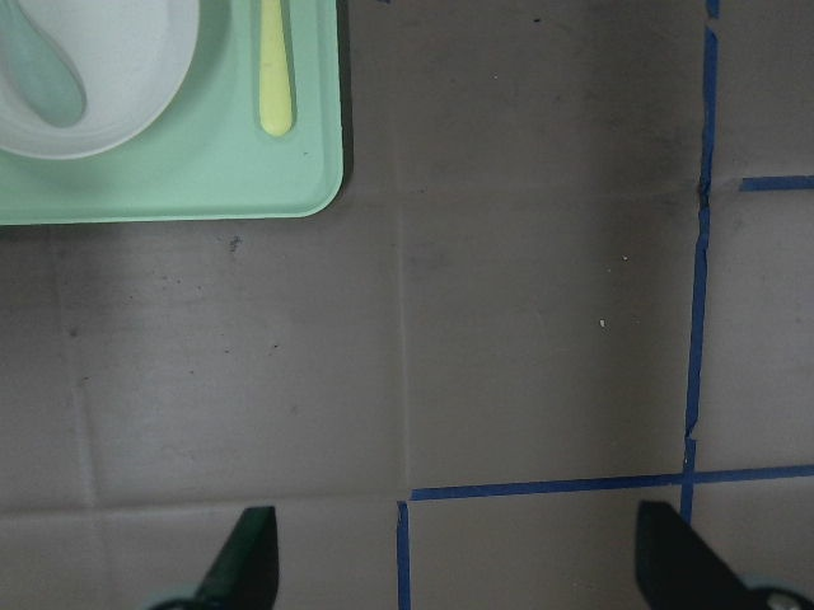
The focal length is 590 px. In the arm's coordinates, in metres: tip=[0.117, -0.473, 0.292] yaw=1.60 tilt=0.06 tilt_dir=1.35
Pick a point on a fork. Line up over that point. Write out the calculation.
Fork: at (274, 65)
Where the gripper would land: (407, 338)
Gap right in the picture ≈ -0.086 m
Gap up in the picture ≈ 0.197 m
Picture right, in the arm's axes = (cos(yaw), sin(yaw)) = (cos(1.60), sin(1.60)) = (-0.029, 1.000)
Picture up, in the arm's axes = (-sin(yaw), cos(yaw)) = (-1.000, -0.029)
Move = gap right × picture right + gap up × picture up = -0.086 × (-0.029, 1.000) + 0.197 × (-1.000, -0.029) = (-0.195, -0.092) m
Target = tip + move = (0.117, -0.473) + (-0.195, -0.092) = (-0.078, -0.565) m
Length of the move = √((-0.195)² + (-0.092)²) = 0.216 m
Lined up already (within 0.02 m)? 0.216 ≥ 0.02, so no
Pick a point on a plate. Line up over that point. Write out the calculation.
Plate: at (129, 78)
Where the gripper would land: (407, 338)
Gap right in the picture ≈ -0.187 m
Gap up in the picture ≈ 0.191 m
Picture right, in the arm's axes = (cos(yaw), sin(yaw)) = (cos(1.60), sin(1.60)) = (-0.029, 1.000)
Picture up, in the arm's axes = (-sin(yaw), cos(yaw)) = (-1.000, -0.029)
Move = gap right × picture right + gap up × picture up = -0.187 × (-0.029, 1.000) + 0.191 × (-1.000, -0.029) = (-0.186, -0.193) m
Target = tip + move = (0.117, -0.473) + (-0.186, -0.193) = (-0.069, -0.666) m
Length of the move = √((-0.186)² + (-0.193)²) = 0.268 m
Lined up already (within 0.02 m)? 0.268 ≥ 0.02, so no
